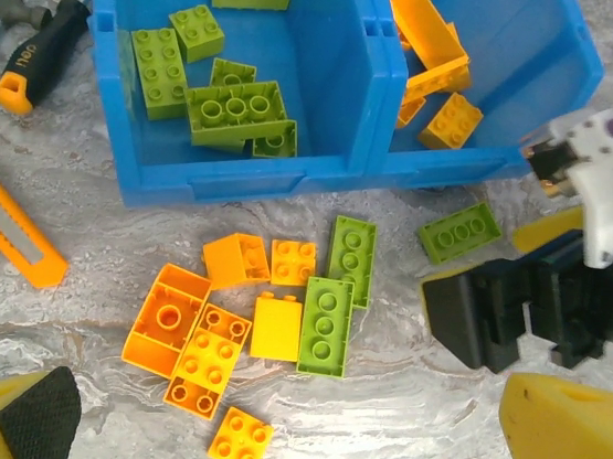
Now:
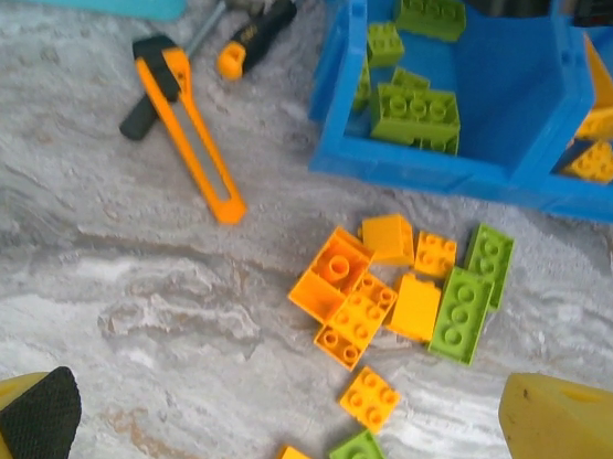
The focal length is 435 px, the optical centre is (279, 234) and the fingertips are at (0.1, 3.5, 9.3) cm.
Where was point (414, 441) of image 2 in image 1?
out of view
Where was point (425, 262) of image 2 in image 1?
[281, 274]
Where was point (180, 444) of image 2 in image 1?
out of view
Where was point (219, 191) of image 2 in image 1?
[27, 252]
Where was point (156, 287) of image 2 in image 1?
out of view
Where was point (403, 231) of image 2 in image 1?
[247, 249]
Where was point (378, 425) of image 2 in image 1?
out of view
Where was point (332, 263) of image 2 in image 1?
[159, 315]
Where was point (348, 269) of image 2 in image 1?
[180, 316]
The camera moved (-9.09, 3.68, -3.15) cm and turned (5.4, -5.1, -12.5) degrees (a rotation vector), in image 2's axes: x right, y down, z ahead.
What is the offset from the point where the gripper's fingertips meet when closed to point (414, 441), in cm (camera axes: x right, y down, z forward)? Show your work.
Match in image 1: out of view, so can't triangulate
Estimated depth ≈ 29.3 cm
Right of the camera ≈ 9.2 cm
Down from the camera ≈ 14.1 cm
Offset = (right, down, depth) − fingertips = (9.2, 14.1, 29.3) − (0.1, 3.5, 9.3) = (9.1, 10.6, 20.0) cm
Would the fingertips close on that exact spot? no
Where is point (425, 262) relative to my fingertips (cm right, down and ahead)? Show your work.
Match in image 1: (281, 274)
Lens distortion: small
Corrected for the turn = (281, 274) rotated by (-5.4, 5.1, 12.5) degrees = (306, 319)
Disparity in x = 306 − 425 = -119 px
Pixels from centre = 306 − 279 = 27 px
Depth = (focal length × move right − pixels from centre × move ahead) / disparity = (435 × (-9.09) − 27 × (-3.15)) / (-119) = (-3954.15 − (-85.05)) / (-119) = -3869.1 / (-119) = 32.5 cm
Right of the camera = (x − centre x) × depth / focal length = (425 − 279) × 32.5 / 435 = 10.9 cm
Down from the camera = (y − centre y) × depth / focal length = (262 − 234) × 32.5 / 435 = 2.1 cm
Offset = (right, down, depth) − fingertips = (10.9, 2.1, 32.5) − (0.1, 3.5, 9.3) = (10.8, -1.4, 23.2) cm
Would the fingertips close on that exact spot? no
